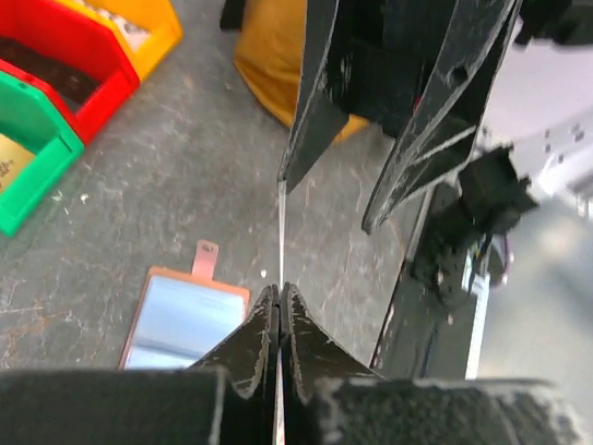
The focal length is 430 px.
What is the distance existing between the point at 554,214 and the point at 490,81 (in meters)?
0.66

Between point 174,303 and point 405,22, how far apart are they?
1.022 ft

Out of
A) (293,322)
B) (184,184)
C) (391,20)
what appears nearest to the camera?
(293,322)

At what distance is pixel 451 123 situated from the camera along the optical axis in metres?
0.23

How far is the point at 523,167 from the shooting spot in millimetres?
482

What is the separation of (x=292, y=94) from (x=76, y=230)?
324 millimetres

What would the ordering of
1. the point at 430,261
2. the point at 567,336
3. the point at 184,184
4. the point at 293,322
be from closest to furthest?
the point at 293,322 → the point at 184,184 → the point at 430,261 → the point at 567,336

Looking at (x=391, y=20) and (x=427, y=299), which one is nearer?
(x=391, y=20)

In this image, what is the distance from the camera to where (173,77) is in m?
0.57

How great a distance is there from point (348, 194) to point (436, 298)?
0.18 metres

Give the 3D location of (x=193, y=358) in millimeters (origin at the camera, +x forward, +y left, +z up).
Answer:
(386, 94, -125)

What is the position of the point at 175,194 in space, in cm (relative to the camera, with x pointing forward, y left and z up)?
(48.1, 13.7, 3.1)

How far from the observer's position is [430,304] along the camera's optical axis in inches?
21.11

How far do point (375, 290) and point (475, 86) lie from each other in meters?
0.34

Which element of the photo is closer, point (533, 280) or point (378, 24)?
point (378, 24)

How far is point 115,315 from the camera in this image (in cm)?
38.7

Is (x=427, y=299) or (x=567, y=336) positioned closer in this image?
(x=427, y=299)

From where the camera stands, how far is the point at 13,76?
0.39 metres

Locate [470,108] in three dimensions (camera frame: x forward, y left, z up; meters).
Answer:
(0.221, -0.088, 0.058)

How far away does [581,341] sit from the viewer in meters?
0.61

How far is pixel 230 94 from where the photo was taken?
602mm

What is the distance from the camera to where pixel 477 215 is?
0.52 meters

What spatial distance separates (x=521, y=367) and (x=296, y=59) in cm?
48.1
